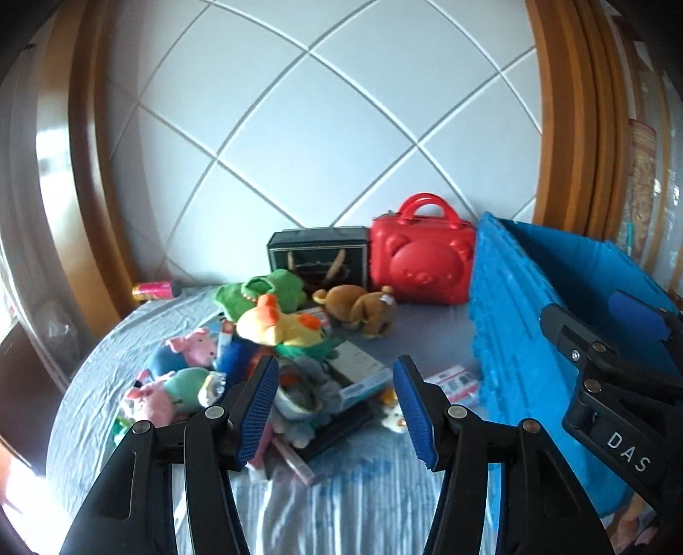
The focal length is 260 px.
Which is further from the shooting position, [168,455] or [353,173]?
[353,173]

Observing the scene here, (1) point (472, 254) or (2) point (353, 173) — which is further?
(2) point (353, 173)

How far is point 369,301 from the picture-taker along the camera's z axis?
0.580m

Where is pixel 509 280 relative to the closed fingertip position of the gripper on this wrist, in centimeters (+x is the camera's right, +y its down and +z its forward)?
(24.5, -5.1, 18.4)

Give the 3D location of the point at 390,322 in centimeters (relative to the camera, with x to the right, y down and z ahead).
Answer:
(12.7, 7.2, 60.5)

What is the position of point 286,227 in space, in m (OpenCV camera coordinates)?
(-0.155, -0.199, 0.794)

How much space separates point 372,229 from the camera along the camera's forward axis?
0.675m

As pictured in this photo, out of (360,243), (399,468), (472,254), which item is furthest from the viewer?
(360,243)

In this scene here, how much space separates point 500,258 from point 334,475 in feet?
1.431

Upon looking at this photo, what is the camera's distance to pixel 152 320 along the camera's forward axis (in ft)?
2.323

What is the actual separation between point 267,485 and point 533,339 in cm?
42.6

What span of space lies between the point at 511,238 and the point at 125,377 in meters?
0.909

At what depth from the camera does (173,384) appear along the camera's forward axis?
38.2cm

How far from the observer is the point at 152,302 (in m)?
0.791

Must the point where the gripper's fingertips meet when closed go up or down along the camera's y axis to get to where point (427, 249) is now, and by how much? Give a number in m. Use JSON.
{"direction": "up", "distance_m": 0.139}

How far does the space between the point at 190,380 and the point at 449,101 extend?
0.938 m

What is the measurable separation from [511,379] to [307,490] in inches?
13.25

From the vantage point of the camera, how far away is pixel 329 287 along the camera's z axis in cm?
74.0

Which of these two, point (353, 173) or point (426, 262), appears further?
point (353, 173)

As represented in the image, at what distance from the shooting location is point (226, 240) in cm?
81.2

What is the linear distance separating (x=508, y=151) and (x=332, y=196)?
0.601 m

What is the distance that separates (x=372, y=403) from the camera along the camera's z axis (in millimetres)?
462

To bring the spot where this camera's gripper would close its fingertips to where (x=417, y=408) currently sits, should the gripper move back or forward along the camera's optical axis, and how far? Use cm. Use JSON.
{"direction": "back", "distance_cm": 4.9}

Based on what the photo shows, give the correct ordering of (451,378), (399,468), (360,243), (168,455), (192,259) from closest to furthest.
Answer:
(168,455) < (399,468) < (451,378) < (360,243) < (192,259)

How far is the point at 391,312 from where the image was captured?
58.3 centimetres

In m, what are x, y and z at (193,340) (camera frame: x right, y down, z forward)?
(-0.322, 0.109, 0.525)

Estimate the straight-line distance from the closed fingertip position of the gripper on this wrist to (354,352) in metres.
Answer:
0.426
